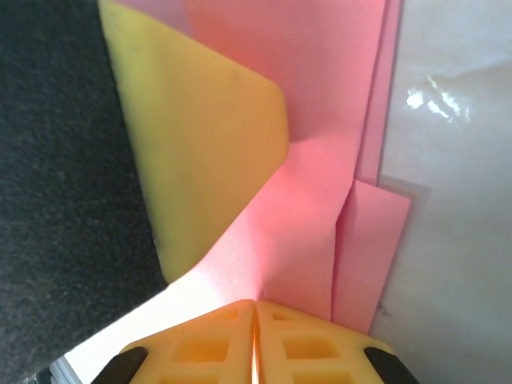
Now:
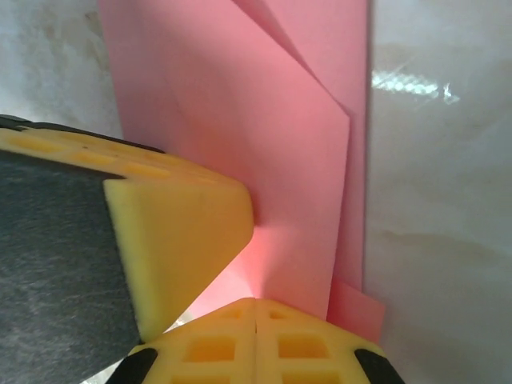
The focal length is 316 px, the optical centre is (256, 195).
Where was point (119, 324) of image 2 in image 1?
moved
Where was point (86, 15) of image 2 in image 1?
out of view
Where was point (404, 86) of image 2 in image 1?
out of view
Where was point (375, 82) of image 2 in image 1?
out of view
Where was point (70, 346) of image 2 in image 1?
moved
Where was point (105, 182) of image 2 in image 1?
moved
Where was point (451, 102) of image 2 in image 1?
out of view
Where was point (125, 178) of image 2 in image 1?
moved
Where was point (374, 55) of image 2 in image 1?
out of view
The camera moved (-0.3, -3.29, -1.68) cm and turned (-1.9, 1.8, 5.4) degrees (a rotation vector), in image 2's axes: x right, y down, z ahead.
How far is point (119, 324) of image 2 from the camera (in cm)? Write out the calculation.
In image 1: it moved, so can't triangulate
Depth ≈ 5.4 cm
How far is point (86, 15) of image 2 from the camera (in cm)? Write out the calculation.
In image 1: out of view, so can't triangulate
Depth ≈ 11.2 cm
